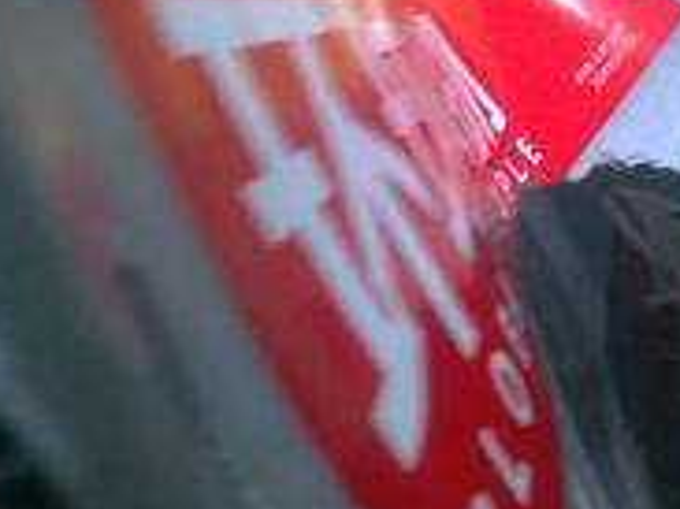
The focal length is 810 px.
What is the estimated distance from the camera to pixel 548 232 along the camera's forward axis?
0.145 metres

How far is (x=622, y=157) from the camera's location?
0.160 metres

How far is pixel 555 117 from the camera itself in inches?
6.38

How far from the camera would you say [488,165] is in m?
0.154

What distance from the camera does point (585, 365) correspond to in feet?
0.400

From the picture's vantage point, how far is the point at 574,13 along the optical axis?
16.8 cm
